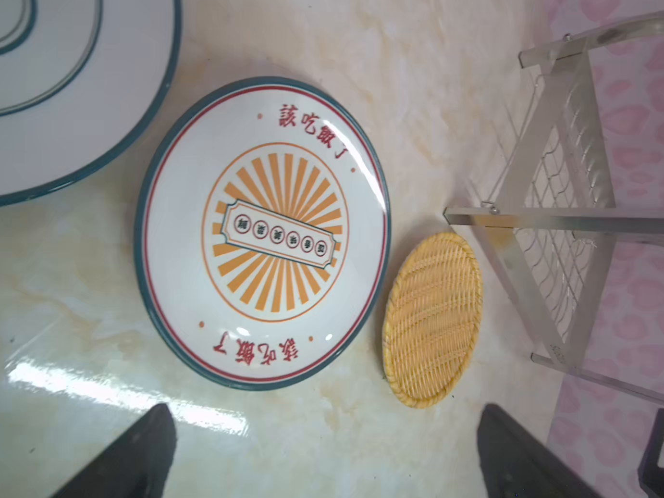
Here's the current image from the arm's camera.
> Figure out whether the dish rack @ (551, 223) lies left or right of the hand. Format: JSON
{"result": "right"}
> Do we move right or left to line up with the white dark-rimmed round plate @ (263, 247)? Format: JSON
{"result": "left"}
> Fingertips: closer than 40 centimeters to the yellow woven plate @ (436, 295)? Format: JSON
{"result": true}
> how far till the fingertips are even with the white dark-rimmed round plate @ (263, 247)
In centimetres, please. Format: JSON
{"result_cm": 14.6}
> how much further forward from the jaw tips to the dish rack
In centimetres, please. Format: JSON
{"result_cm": 21.0}
